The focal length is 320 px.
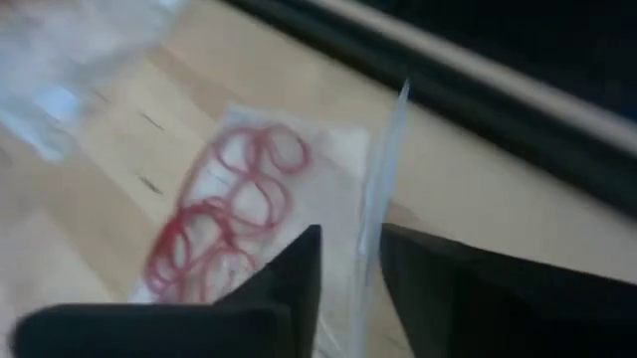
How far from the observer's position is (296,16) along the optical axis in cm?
20.0

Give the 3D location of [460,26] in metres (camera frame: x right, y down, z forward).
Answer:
(0.087, -0.096, 0.198)

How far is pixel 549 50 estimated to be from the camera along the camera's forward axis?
7.16 inches

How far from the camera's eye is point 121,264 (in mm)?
180

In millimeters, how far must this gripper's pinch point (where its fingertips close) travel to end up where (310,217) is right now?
61

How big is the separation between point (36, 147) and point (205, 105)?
0.126 metres

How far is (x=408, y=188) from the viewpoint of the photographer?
16.4 centimetres

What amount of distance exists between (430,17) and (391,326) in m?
0.184

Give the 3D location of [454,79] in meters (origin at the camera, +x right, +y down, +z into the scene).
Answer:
(0.071, -0.053, 0.169)

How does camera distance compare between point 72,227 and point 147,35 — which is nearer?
point 72,227

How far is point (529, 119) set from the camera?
0.502ft

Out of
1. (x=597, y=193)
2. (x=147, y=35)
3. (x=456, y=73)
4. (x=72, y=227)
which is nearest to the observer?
(x=597, y=193)

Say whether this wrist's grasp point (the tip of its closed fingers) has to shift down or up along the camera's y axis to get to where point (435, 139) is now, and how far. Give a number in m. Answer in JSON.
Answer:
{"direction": "up", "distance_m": 0.040}

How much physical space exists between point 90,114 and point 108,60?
4.6cm

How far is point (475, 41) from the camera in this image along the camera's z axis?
0.192 metres

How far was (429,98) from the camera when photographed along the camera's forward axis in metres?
0.174

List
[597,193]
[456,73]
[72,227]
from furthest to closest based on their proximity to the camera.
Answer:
[72,227] → [456,73] → [597,193]

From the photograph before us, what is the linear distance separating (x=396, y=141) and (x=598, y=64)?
118mm

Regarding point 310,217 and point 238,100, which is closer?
point 310,217

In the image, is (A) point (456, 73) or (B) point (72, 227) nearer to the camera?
(A) point (456, 73)

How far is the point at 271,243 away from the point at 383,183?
66mm

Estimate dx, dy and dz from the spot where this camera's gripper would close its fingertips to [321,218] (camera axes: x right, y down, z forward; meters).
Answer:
(-0.010, 0.001, 0.058)

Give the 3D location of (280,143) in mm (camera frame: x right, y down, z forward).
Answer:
(-23, -21, 187)

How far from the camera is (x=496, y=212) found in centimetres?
15.2

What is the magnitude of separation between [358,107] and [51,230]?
201 millimetres

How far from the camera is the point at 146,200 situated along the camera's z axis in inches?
7.51

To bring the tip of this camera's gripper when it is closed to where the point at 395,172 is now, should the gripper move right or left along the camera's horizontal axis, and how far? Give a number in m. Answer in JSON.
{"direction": "right", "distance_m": 0.029}
